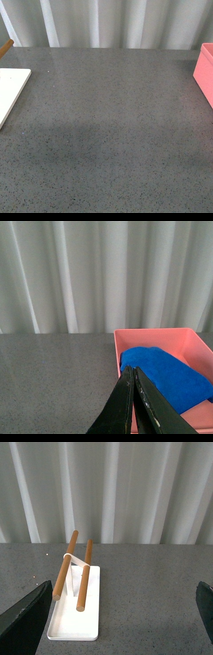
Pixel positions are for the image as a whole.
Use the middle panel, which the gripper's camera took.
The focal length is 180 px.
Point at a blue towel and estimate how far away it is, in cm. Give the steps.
Location: (169, 376)
Opposite edges: (128, 349), (201, 401)
Size in the image = √((201 - 128)² + (401 - 349)²) = 90 px
Real size ≈ 19.4 cm
Depth = focal length · real size / size in the image = 180 · 19.4 / 90 = 38.8 cm
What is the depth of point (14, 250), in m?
0.58
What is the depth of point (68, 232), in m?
0.55
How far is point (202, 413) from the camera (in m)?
0.41
